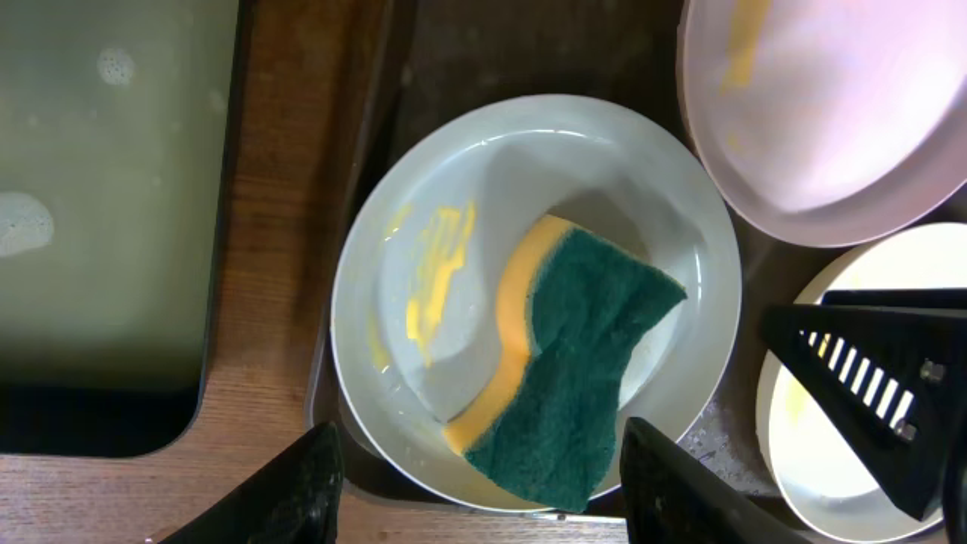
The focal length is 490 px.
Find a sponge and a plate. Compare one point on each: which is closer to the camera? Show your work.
Sponge: at (582, 299), depth: about 20.0 cm
Plate: at (565, 156), depth: about 22.3 cm
Comparison: 20.0 < 22.3
Answer: sponge
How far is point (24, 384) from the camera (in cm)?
19.2
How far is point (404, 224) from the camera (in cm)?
21.3
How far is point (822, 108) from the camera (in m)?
0.24
